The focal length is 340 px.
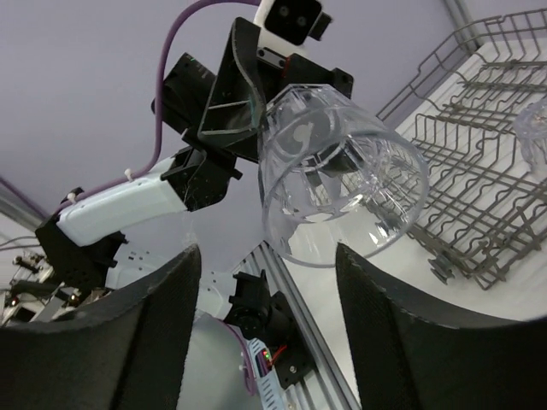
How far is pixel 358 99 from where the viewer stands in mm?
809

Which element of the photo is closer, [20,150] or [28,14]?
[28,14]

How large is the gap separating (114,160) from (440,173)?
66.1 centimetres

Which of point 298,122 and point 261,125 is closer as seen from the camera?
point 298,122

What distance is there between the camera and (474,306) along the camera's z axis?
42.4cm

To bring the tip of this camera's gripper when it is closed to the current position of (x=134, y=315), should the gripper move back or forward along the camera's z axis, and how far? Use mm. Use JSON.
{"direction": "back", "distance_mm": 71}

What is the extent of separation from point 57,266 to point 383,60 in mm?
778

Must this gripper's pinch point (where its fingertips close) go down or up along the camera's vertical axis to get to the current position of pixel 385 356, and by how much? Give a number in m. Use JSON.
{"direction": "down", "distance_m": 0.019}

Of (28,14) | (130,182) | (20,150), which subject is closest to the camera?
(130,182)

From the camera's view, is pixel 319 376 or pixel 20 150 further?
pixel 20 150

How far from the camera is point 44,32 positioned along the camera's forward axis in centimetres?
60.4

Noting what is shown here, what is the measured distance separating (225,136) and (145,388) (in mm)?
172

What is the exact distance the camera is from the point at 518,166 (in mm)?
509

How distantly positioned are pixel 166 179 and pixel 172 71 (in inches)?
4.73

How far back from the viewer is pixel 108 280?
18.83 inches

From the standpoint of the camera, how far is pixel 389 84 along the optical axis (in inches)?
32.01

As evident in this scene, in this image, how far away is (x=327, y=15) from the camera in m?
0.287

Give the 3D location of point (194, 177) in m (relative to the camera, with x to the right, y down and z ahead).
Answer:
(-0.085, -0.031, 0.365)

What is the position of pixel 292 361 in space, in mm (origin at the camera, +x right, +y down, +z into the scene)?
(35, 262, 558)

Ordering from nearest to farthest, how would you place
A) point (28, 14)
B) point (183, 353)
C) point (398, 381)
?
point (398, 381)
point (183, 353)
point (28, 14)

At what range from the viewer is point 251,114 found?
0.669 feet

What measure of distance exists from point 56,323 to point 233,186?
2.481 feet

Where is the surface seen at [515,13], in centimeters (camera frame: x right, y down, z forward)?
(48.4, -38.3, 65.8)

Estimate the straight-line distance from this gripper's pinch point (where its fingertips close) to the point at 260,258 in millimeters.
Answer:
713

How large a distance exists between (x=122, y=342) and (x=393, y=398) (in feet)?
0.215

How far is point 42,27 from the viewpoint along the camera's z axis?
60.1cm

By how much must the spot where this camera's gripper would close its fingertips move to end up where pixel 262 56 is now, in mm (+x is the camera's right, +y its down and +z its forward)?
(-6, -146, 130)
